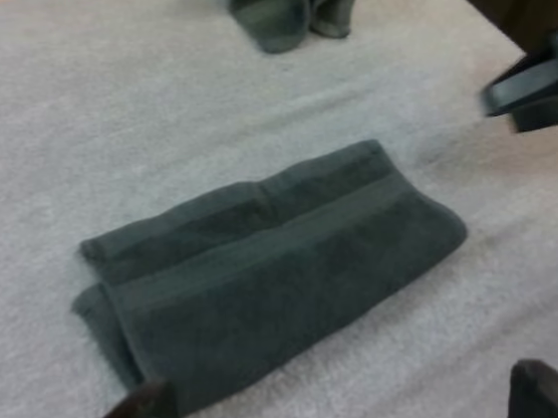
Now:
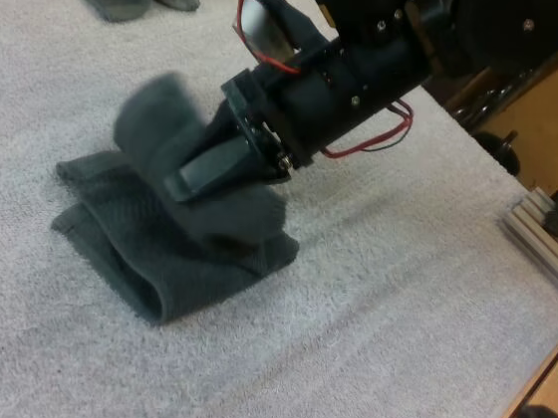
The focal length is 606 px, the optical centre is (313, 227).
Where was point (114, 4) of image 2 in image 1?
[274, 36]
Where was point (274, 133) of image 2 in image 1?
moved
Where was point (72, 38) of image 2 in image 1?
[237, 70]
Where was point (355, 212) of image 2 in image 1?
[504, 230]
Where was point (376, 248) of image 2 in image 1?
[526, 267]
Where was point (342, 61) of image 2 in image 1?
moved
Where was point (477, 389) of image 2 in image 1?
out of view
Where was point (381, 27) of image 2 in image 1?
moved
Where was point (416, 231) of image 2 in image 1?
out of view
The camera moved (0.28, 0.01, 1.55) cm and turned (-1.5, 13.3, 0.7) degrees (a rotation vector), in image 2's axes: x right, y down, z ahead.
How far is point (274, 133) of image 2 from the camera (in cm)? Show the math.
Match in image 1: it moved, so can't triangulate
Depth ≈ 33.2 cm
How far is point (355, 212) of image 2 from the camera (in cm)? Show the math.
Match in image 1: (504, 230)
Lens distortion: small
Corrected for the turn = (504, 230) rotated by (1.5, -13.3, -0.7) degrees = (357, 213)
Parallax in x = 357 − 355 = 2 px, too small to triangulate
Depth ≈ 54.0 cm
